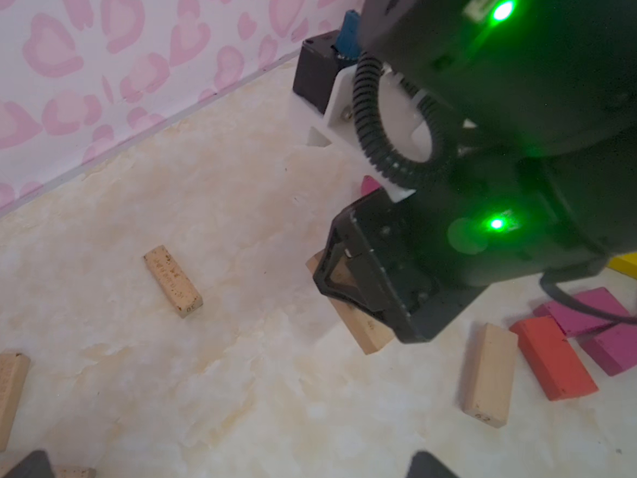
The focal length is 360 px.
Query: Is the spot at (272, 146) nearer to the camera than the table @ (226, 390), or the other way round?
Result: the table @ (226, 390)
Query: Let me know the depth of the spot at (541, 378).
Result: approximately 34.1 cm
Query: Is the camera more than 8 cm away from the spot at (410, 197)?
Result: yes
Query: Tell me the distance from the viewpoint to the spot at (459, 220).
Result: approximately 15.4 cm
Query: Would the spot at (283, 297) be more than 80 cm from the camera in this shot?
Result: no
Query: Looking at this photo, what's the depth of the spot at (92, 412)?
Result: approximately 26.7 cm
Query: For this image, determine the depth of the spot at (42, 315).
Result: approximately 30.6 cm
